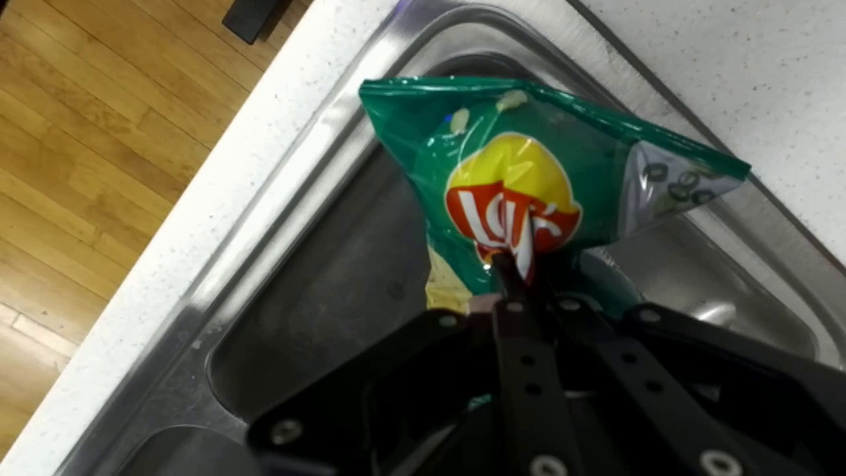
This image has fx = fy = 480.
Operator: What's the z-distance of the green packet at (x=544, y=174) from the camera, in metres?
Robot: The green packet at (x=544, y=174) sits about 0.139 m away.
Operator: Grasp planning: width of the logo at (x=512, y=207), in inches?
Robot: 1.4 in wide.
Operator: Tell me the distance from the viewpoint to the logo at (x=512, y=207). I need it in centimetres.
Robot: Roughly 14.1 cm.
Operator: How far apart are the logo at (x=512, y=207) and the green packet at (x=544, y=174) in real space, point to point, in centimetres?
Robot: ~1.3 cm
